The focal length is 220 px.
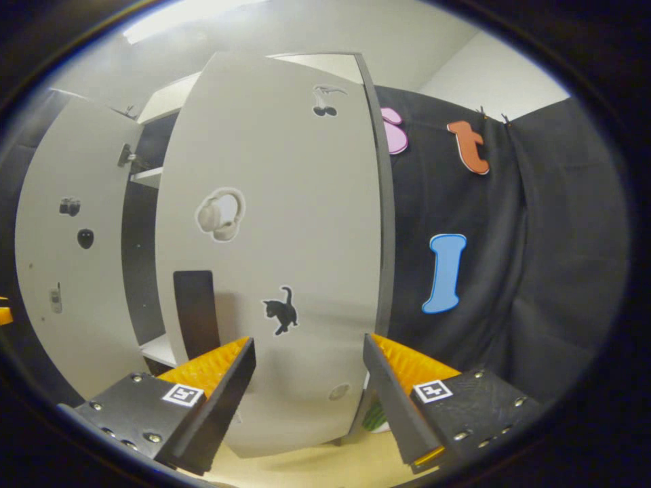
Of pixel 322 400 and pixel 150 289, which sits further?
pixel 150 289

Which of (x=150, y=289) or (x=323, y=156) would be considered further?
(x=150, y=289)

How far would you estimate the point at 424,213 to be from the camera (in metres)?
0.656

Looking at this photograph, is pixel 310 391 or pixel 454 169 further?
pixel 454 169

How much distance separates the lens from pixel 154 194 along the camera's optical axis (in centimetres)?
39.7

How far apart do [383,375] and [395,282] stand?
59.7 centimetres

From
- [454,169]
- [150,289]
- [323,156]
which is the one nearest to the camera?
[323,156]

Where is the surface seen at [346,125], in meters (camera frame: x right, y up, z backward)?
(0.034, 0.190, -0.264)

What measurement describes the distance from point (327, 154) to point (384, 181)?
0.087 meters

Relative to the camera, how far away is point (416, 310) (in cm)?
66.9

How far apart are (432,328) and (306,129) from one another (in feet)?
2.588

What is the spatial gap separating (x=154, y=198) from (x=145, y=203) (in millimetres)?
37

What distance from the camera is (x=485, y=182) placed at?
2.170 feet

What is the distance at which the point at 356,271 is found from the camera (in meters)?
0.268

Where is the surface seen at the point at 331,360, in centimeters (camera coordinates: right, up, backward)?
(1.1, -18.2, -26.2)

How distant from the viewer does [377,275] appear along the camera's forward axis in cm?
27.5

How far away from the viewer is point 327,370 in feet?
0.855

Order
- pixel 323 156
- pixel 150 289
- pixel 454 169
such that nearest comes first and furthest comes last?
1. pixel 323 156
2. pixel 150 289
3. pixel 454 169

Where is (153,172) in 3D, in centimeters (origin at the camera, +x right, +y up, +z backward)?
(-34.7, 17.2, -31.9)

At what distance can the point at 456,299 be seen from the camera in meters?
0.668

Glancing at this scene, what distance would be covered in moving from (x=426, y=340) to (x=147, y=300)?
2.952 feet

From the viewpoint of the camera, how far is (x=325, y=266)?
0.850ft

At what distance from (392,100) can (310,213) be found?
77.9 centimetres
